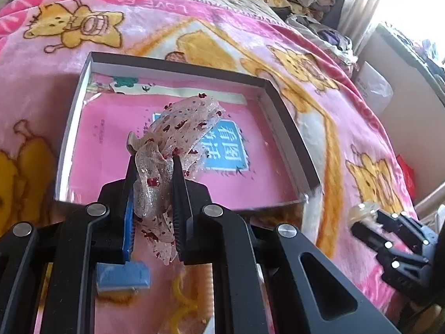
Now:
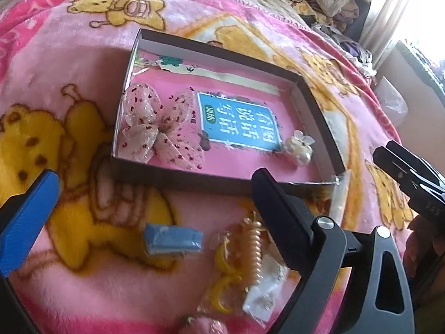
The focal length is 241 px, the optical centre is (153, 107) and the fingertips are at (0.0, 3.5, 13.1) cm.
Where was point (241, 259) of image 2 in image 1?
[198, 291]
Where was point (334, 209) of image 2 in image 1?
[306, 226]
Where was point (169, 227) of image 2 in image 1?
[115, 267]
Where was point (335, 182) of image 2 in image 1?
[304, 200]
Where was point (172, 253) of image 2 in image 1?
[122, 290]
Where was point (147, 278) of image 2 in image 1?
[105, 310]
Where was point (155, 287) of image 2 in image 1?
[114, 318]
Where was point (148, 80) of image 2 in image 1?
[100, 106]
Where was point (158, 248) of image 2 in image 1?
[105, 286]
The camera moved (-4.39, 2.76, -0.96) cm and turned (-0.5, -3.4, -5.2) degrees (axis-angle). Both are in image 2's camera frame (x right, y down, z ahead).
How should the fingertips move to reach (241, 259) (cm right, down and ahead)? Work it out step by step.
Match in image 1: (198, 291)
Lens distortion: too large to triangulate
Depth ≈ 17.2 cm
Right of the camera ≈ 7.8 cm
Down from the camera ≈ 13.5 cm
From the fingertips = (right, down, depth) − fingertips = (7.8, 13.5, 17.2) − (0.0, 3.5, 13.1) = (7.8, 10.0, 4.1) cm
Between the fingers? no
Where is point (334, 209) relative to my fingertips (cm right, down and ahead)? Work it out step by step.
Match in image 1: (306, 226)
Lens distortion: too large to triangulate
Depth ≈ 20.9 cm
Right of the camera ≈ 21.8 cm
Down from the camera ≈ 12.3 cm
From the fingertips = (right, down, depth) − fingertips = (21.8, 12.3, 20.9) − (0.0, 3.5, 13.1) = (21.8, 8.8, 7.8) cm
Between the fingers? no
